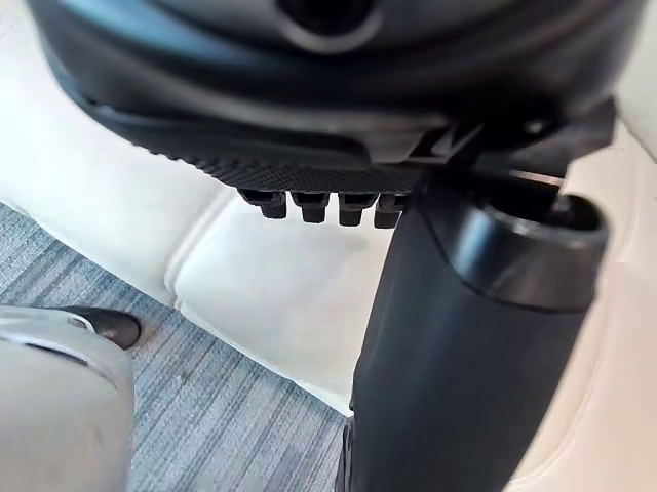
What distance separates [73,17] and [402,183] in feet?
0.184

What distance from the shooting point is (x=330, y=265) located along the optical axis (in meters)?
0.178

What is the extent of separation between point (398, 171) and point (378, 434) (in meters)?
0.054

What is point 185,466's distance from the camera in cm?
48.3

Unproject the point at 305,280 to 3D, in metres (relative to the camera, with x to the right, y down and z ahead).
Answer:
(-0.021, 0.010, 0.174)

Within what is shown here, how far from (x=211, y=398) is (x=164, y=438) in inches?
3.31

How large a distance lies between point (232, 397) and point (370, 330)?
539 millimetres

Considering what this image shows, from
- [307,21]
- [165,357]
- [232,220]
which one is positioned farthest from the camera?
[165,357]

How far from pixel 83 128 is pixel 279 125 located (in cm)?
15.6

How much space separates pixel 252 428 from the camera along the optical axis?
0.529 m

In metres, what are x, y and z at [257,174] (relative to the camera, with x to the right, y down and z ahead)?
(-0.018, -0.018, 0.063)

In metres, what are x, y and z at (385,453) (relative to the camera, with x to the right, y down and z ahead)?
(0.009, 0.040, 0.064)

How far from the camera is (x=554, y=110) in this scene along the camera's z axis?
43 mm

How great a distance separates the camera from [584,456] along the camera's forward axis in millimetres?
250

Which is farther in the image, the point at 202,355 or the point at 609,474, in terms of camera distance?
the point at 202,355

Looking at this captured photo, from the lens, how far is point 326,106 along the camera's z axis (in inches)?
1.69

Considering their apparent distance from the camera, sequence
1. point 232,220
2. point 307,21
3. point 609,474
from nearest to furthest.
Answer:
point 307,21, point 232,220, point 609,474

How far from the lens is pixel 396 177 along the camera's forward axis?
0.061 meters

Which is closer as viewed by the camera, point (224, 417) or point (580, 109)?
point (580, 109)

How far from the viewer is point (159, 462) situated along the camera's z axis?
47.1 centimetres

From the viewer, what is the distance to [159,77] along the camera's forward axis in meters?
0.040

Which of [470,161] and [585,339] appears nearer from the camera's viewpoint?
[470,161]

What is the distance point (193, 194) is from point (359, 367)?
13.3cm
